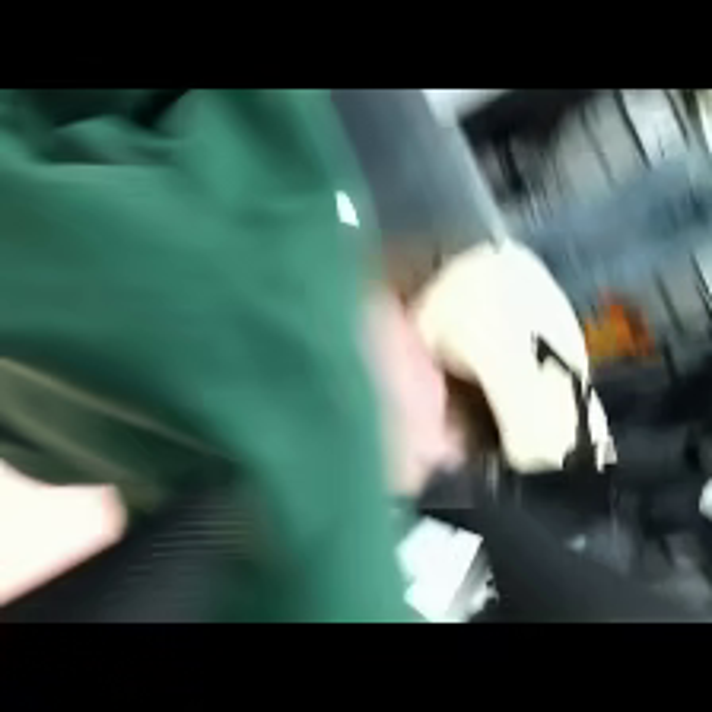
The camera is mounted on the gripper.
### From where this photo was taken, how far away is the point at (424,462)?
About 82.4cm.

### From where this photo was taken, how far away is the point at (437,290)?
About 89.1cm.

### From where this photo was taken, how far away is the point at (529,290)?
About 91.2cm.

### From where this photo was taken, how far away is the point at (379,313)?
About 83.4cm.

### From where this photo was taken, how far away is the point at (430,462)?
About 83.0cm.

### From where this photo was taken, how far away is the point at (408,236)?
About 91.0cm.

